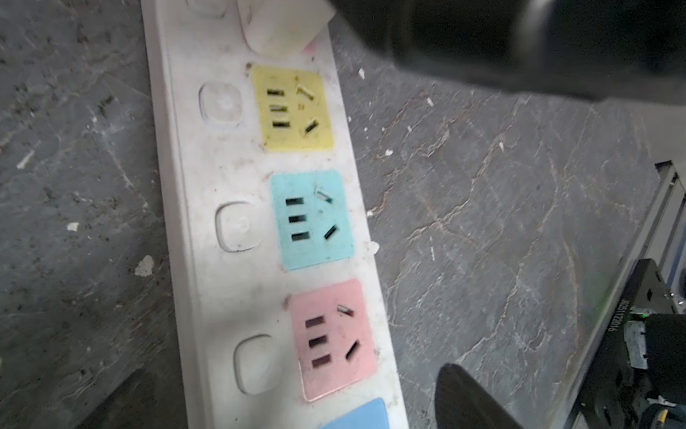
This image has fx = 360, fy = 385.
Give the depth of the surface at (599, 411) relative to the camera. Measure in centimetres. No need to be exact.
28 centimetres
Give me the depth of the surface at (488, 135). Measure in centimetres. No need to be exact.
28 centimetres
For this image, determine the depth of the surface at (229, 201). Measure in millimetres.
120 millimetres
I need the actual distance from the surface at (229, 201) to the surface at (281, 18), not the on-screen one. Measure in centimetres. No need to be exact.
6 centimetres
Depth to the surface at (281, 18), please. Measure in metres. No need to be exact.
0.12 metres
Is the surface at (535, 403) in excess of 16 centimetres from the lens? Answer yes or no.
Yes
